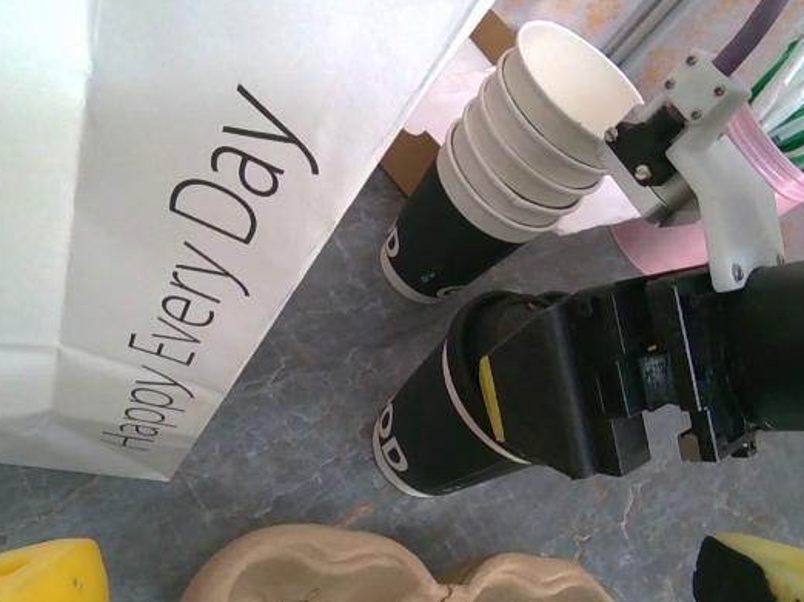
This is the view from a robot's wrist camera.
| tool-frame move to the white paper bag at (x=137, y=153) (inches; count right and up and forward as positive) | (-2.1, 2.1, 2.3) |
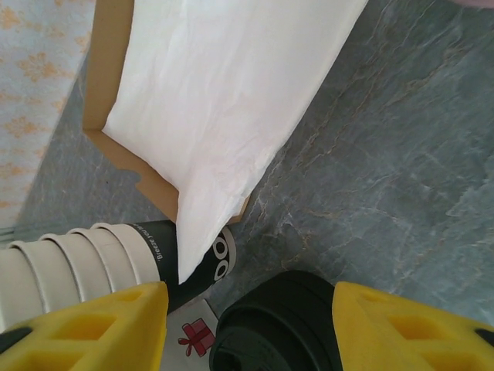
| tool-frame move to the brown cardboard carrier at (x=112, y=23) (inches; count right and up and forward as positive) | (-5.7, 3.4, 11.2) |
